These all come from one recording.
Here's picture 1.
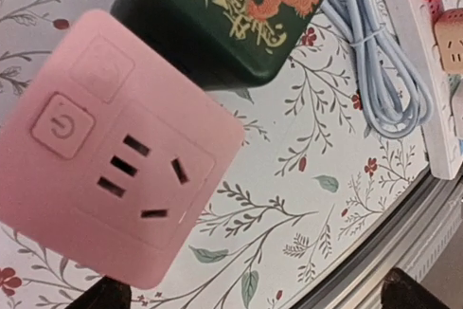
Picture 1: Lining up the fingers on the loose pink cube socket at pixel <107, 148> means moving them 4 cm to the left and 5 cm up.
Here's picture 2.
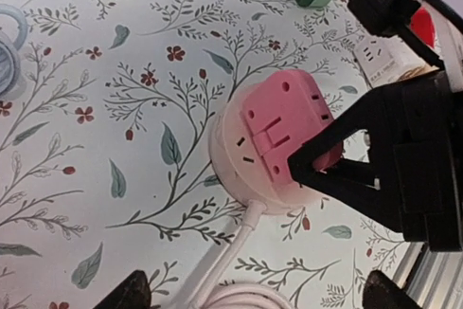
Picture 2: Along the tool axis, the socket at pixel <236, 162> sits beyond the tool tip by 12 cm.
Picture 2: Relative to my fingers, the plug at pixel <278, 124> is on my right.
